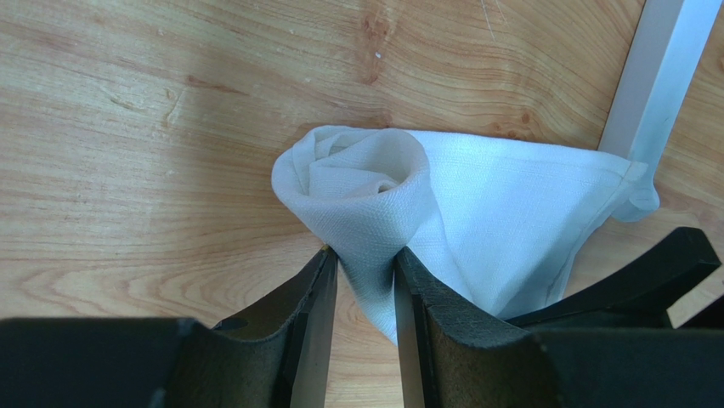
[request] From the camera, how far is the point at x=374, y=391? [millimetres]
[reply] approximately 214 mm
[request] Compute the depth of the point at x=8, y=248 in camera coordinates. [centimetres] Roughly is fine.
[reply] approximately 12 cm
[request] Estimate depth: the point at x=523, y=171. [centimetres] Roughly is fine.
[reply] approximately 19 cm
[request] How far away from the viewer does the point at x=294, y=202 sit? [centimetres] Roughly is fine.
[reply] approximately 13 cm
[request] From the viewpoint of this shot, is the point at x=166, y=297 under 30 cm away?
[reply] yes
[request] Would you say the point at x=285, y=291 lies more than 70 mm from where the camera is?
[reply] yes
